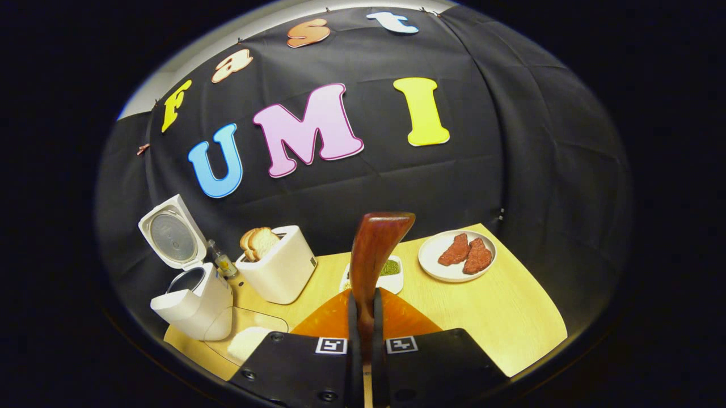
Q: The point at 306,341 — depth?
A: 2.3 in
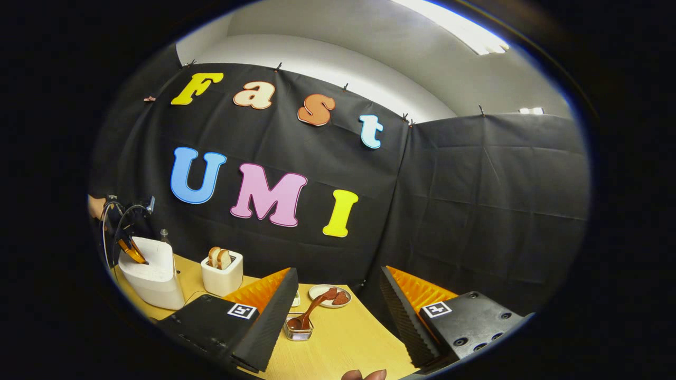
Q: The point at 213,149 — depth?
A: 26.4 in
